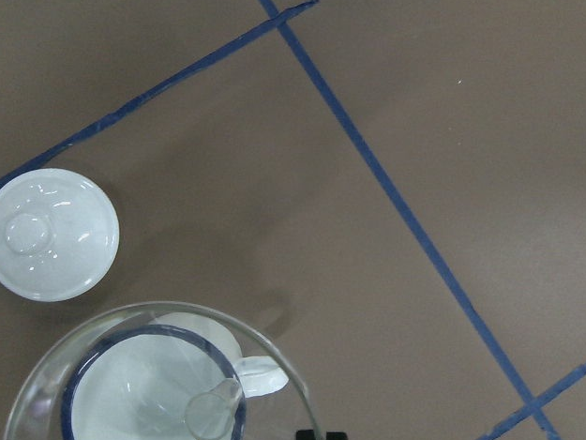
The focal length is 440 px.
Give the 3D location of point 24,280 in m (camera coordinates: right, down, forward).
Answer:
(-0.201, 0.045, 0.323)

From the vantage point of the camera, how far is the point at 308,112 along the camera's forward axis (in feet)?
1.13

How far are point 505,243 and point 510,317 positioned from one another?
57 mm

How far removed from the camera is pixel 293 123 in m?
0.35

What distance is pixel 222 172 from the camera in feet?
1.14

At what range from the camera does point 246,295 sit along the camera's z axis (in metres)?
0.34

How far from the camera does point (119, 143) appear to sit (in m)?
0.35

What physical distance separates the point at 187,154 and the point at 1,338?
20.7 centimetres

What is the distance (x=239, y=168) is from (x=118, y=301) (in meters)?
0.14

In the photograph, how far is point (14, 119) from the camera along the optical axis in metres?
0.35

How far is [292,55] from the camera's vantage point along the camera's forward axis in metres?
0.35

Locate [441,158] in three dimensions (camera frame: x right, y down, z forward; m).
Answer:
(0.116, -0.049, 0.343)

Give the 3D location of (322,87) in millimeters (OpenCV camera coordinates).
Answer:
(23, -106, 350)

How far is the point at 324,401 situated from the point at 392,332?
0.242 feet

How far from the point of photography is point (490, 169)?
0.34 metres

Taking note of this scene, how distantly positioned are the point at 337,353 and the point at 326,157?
0.15 m

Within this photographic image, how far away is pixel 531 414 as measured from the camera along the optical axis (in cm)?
33.5

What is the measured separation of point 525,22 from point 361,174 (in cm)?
18.8
